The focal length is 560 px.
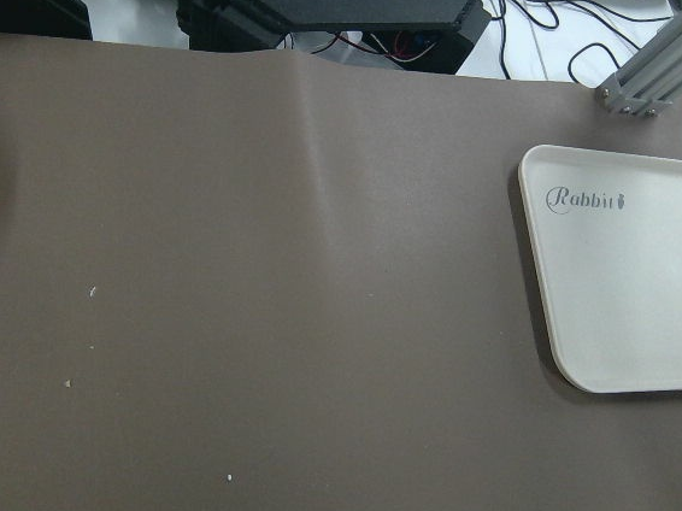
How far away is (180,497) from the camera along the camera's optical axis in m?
0.34

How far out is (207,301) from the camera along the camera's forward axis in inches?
15.15

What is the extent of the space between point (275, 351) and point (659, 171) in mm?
422

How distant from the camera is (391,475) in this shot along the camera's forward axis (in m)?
0.37

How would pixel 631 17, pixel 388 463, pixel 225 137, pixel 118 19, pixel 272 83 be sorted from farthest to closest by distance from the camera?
1. pixel 631 17
2. pixel 118 19
3. pixel 272 83
4. pixel 225 137
5. pixel 388 463

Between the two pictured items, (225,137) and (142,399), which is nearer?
(142,399)

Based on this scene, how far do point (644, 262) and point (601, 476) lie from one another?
0.20m

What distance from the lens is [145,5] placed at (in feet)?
1.93

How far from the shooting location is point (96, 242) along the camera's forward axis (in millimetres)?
379

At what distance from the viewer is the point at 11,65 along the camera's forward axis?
1.346 feet

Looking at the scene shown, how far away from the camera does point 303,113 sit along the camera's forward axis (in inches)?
18.22

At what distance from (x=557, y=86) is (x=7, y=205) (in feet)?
1.61

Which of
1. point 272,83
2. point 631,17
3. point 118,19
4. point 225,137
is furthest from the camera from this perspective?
point 631,17

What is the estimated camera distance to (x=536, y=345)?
44.2cm

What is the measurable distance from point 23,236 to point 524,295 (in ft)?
1.22

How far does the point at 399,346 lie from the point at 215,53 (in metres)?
0.28

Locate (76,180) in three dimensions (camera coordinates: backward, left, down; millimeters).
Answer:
(-392, 184, -52)

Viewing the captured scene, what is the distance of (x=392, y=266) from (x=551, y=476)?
19.3cm

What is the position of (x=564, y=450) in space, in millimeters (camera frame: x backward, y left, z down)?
(-415, -167, 146)

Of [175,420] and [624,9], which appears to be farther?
[624,9]

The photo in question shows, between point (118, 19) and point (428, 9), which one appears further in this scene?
point (118, 19)

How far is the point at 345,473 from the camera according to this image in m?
0.37

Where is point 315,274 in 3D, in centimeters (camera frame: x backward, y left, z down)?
(-41.4, 1.9, 1.4)
